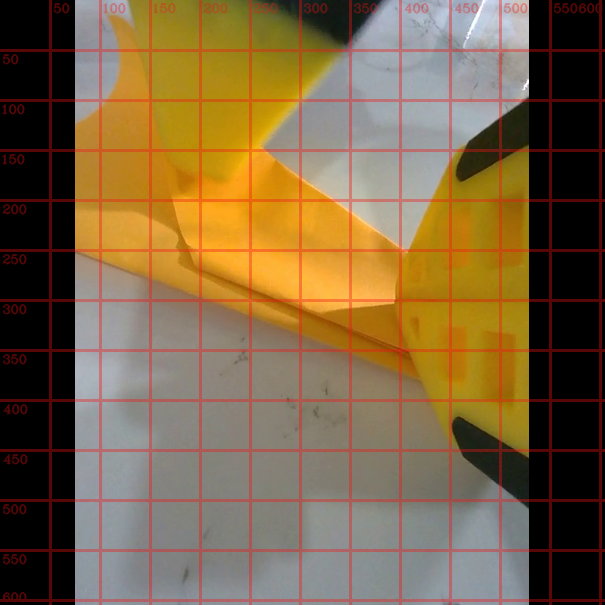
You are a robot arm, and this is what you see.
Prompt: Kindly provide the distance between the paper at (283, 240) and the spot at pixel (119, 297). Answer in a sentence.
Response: The vector from the paper at (283, 240) to the spot at pixel (119, 297) has a length of 0.042 meters.

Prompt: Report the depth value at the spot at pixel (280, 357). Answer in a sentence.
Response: The spot at pixel (280, 357) lies at roughly 0.080 meters from the camera.

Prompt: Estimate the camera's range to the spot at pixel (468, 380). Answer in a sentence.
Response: The z-distance from the camera to the spot at pixel (468, 380) is 0.060 meters.

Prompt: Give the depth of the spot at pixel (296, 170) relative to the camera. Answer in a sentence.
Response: From the lens, the spot at pixel (296, 170) is about 0.123 meters away.

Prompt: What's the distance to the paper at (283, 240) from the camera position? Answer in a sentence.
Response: The estimated depth of the paper at (283, 240) from the camera is 0.097 meters.

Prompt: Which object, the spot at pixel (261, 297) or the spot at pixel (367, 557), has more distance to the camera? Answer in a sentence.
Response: From the camera's viewpoint, the farther of the spot at pixel (261, 297) and the spot at pixel (367, 557) is the spot at pixel (261, 297).

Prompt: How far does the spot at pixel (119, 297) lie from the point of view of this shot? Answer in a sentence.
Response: The distance between the lens and the spot at pixel (119, 297) is 0.083 meters.

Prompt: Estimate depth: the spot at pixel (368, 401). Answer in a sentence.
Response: Seen from the camera, the spot at pixel (368, 401) lies at a depth of 0.077 meters.

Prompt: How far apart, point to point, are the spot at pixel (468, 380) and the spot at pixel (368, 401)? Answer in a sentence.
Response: The spot at pixel (468, 380) and the spot at pixel (368, 401) sit about 0.023 meters from each other.

